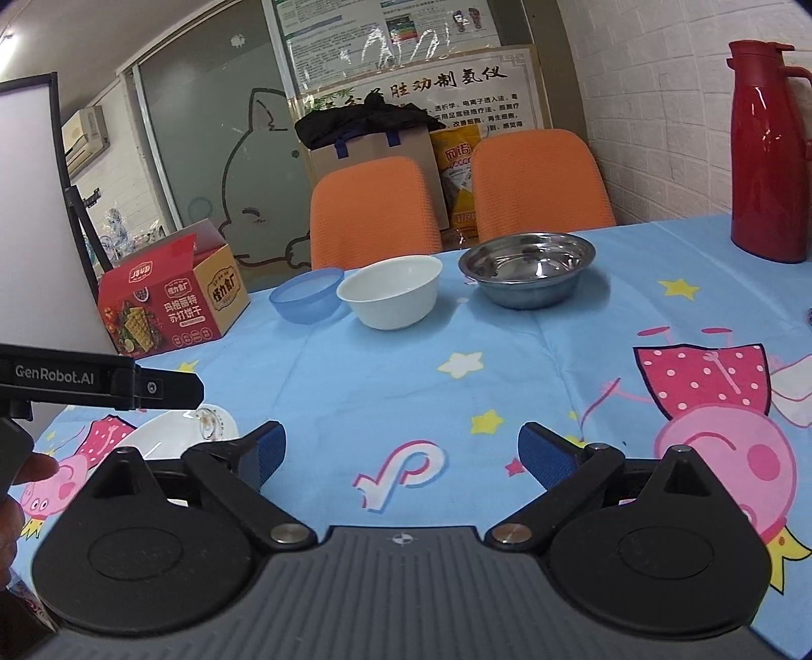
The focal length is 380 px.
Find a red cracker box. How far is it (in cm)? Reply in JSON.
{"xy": [178, 292], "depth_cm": 45.9}
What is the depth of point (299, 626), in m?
0.04
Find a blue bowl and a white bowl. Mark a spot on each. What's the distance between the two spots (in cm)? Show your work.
Blue bowl: at (311, 301), depth ≈ 42.2 cm
White bowl: at (404, 296), depth ≈ 35.3 cm
Gap in the image plane ≈ 10.6 cm
Depth gap = 42.2 − 35.3 = 6.9 cm
Distance = √(gap in the image plane² + depth gap²) = √(10.6² + 6.9²) = 12.6 cm
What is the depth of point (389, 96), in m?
1.21
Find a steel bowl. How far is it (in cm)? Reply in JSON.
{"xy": [556, 262], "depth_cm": 38.6}
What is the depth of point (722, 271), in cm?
32.0
